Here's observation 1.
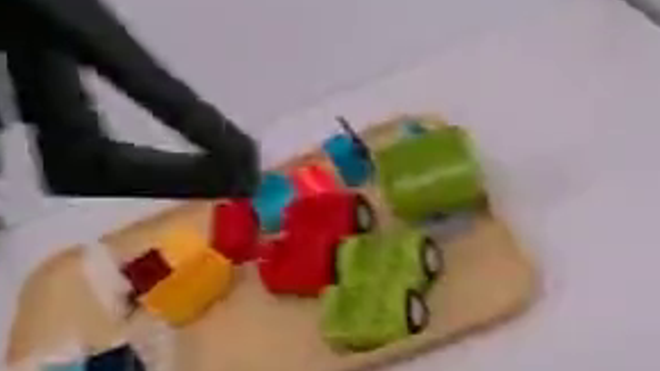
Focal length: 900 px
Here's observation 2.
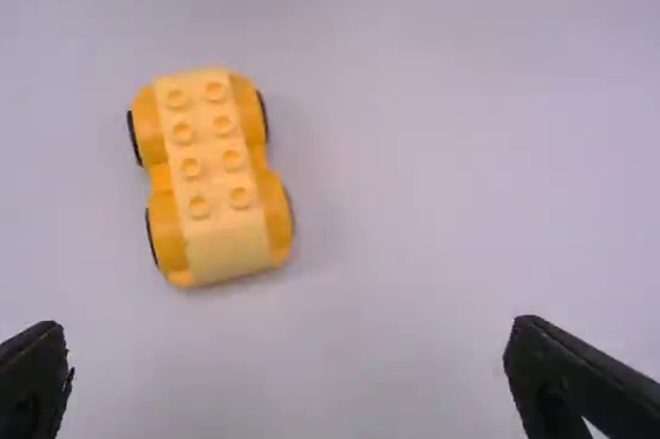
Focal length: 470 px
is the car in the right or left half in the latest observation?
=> left
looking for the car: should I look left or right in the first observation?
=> right
